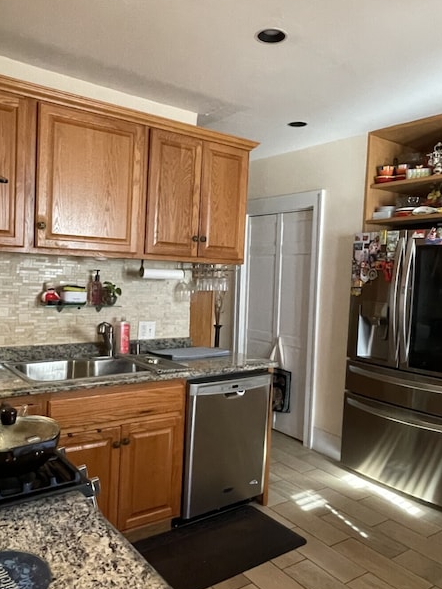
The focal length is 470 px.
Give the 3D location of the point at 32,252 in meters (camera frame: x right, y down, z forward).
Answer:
(-0.95, -0.21, 2.38)

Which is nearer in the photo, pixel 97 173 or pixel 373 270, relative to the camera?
pixel 97 173

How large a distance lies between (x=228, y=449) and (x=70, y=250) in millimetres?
1392

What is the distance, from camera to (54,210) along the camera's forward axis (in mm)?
2417

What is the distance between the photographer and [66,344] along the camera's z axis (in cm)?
278

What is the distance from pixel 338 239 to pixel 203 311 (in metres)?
1.30

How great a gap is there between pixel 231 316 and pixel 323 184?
163cm

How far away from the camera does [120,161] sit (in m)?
2.61

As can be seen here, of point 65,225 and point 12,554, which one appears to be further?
point 65,225

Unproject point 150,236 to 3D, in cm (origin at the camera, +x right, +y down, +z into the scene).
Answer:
(-40, -33, 273)

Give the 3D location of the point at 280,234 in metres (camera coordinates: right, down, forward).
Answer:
(0.54, -0.54, 4.32)

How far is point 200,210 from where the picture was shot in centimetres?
290

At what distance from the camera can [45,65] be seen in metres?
2.59

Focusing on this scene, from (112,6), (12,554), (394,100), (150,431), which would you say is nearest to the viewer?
(12,554)

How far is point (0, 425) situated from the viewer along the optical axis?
1176 millimetres

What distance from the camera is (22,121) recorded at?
231cm

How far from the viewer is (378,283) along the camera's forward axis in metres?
3.24

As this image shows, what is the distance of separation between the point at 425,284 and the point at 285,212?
1578mm

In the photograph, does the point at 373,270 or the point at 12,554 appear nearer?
the point at 12,554

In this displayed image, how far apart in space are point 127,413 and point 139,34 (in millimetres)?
1795

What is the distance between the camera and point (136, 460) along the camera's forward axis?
237cm

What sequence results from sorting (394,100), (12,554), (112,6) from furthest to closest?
(394,100) > (112,6) > (12,554)

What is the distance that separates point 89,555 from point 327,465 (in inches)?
120
